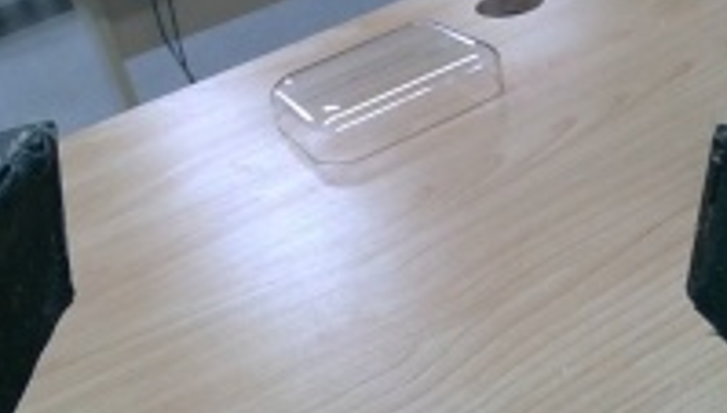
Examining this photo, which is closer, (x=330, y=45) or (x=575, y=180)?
(x=575, y=180)

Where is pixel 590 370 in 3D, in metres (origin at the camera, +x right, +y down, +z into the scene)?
(0.083, 0.060, 0.305)

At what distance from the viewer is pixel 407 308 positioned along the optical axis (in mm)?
353

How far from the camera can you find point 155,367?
14.06 inches

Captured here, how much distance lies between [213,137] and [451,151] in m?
0.17

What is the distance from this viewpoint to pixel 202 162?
0.51 metres

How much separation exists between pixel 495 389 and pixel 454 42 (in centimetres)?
30.0

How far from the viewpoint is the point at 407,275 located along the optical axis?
37.1cm

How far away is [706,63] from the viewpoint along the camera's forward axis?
470mm

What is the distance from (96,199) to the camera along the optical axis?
1.637 ft

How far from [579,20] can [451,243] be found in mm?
253

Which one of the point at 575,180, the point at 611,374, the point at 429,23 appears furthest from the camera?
the point at 429,23

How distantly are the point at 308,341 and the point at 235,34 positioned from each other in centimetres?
107.2

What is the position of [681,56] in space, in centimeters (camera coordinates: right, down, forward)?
(18.9, -9.0, 48.4)

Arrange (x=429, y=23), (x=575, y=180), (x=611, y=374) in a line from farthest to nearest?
(x=429, y=23)
(x=575, y=180)
(x=611, y=374)

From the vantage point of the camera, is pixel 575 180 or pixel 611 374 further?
pixel 575 180

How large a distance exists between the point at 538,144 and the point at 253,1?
98.0cm

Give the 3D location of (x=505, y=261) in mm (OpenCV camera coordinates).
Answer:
(63, 24, 364)

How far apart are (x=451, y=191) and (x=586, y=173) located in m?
0.07

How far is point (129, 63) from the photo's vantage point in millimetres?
1270

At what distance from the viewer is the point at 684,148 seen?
16.06 inches

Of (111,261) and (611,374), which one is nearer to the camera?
(611,374)

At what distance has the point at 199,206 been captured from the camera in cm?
46.4
